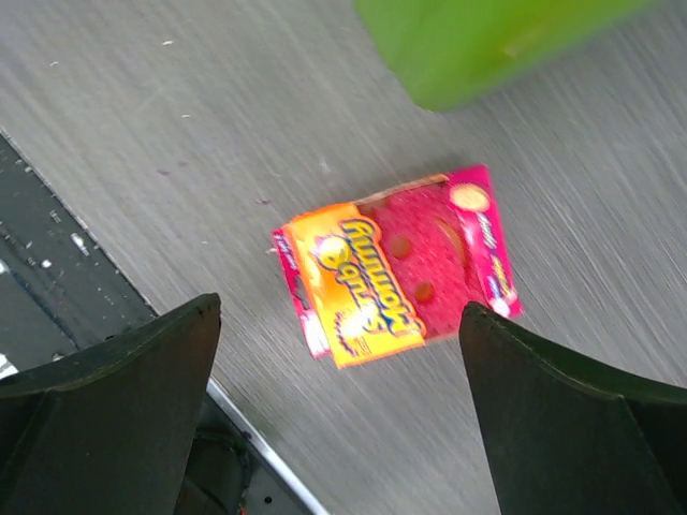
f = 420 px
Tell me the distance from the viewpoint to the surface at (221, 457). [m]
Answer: Its depth is about 0.29 m.
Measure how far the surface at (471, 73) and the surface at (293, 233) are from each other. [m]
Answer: Estimated: 0.14 m.
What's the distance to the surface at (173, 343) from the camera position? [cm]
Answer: I'd say 11 cm.
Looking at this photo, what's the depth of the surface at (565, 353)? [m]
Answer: The depth is 0.10 m.
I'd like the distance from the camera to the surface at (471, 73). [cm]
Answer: 21 cm from the camera.
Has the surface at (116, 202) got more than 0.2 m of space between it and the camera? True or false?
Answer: true
